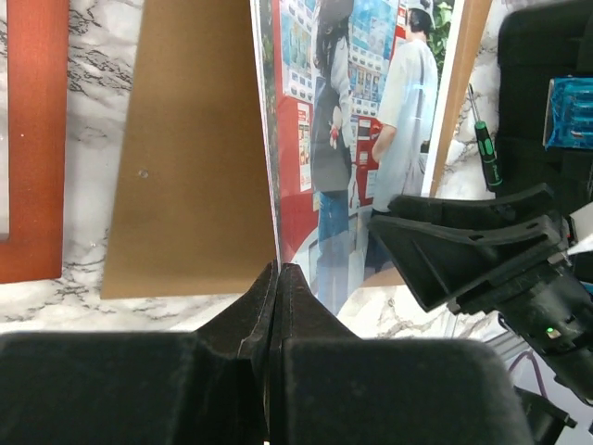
Which of the two, the spot at (377,209) or the spot at (24,307), is further from the camera?
Answer: the spot at (377,209)
The spot at (502,133) vs the spot at (569,123): is the first one nearer the camera? True or false?
Answer: false
Check if the spot at (427,232) is closer to camera than the spot at (434,348). True or false?
Answer: false
Let me check the distance from the spot at (377,209) to the spot at (410,262). Roughly is fine.
Answer: 6 centimeters
How far is the spot at (410,262) from me, looking through this camera? Roughly is fine.
Answer: 28 centimeters
Kindly provide the distance between the spot at (569,123) and the spot at (434,348). Roughly is fine.
Answer: 40 centimeters
